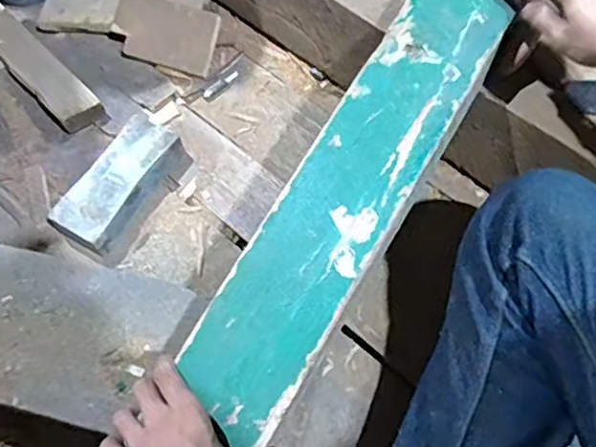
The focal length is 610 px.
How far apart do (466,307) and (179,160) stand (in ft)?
1.299

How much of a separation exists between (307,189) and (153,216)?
0.848ft

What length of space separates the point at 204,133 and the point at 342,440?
1.318ft

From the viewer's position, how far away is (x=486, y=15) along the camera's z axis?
580 mm

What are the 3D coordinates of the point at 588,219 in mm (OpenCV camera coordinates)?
(225, -3, 471)

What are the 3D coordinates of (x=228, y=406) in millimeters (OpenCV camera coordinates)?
(-54, 140, 472)

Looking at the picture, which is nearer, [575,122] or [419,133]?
[419,133]

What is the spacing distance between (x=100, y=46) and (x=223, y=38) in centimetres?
16.8

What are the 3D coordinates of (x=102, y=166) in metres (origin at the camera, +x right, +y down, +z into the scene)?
(-0.226, -0.067, 0.705)

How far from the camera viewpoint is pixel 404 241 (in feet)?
2.367

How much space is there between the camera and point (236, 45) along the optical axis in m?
0.838

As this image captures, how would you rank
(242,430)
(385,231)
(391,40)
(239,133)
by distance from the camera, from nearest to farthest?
1. (242,430)
2. (385,231)
3. (391,40)
4. (239,133)

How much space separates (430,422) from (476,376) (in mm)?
62

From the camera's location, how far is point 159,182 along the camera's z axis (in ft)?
2.455

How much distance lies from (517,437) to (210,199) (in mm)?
419

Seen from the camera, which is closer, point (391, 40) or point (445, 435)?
point (445, 435)

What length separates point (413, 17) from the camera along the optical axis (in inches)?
23.24

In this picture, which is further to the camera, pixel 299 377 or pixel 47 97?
pixel 47 97

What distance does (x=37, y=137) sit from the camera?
78.1 cm

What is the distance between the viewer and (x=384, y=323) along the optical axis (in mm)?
646

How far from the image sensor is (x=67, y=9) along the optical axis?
2.782 feet

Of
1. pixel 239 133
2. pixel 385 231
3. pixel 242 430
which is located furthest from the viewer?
pixel 239 133

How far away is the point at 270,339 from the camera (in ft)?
1.596
